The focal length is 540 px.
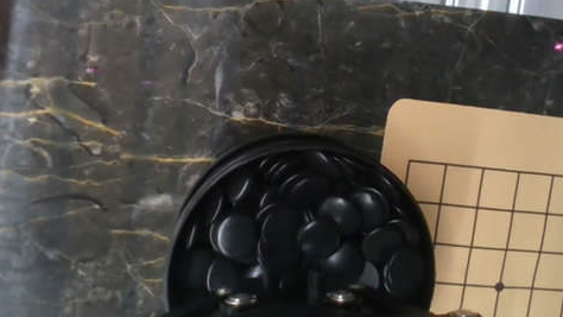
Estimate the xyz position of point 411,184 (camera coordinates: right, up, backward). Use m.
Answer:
(0.075, -0.015, -0.309)

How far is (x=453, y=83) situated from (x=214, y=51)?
136 mm

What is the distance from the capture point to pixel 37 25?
10.70 inches

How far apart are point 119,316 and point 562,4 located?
1.005 feet

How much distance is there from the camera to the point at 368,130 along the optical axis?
301mm

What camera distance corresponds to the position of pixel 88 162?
0.936 ft

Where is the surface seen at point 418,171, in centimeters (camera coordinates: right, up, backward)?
(7.9, -0.8, -30.8)

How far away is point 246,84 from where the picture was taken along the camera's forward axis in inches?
11.33

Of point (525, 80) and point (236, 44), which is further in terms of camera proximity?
point (525, 80)

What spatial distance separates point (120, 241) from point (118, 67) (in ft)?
0.305

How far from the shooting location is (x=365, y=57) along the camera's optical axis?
0.294 m

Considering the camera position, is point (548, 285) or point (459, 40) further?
point (548, 285)

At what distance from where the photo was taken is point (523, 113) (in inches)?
12.21

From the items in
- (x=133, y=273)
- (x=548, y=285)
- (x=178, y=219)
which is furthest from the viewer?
(x=548, y=285)

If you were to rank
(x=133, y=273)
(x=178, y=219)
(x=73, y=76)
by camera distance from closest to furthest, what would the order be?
1. (x=178, y=219)
2. (x=73, y=76)
3. (x=133, y=273)

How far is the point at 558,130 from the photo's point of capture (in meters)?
0.314

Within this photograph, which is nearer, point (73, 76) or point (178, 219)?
point (178, 219)

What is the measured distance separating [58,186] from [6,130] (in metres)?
0.038

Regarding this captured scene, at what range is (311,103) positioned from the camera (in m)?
0.294

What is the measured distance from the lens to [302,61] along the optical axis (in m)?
0.290

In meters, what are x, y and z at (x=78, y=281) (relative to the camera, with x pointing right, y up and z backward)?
(-0.108, -0.066, -0.296)

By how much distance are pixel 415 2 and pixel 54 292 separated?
0.251 meters

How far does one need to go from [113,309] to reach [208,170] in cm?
9.5
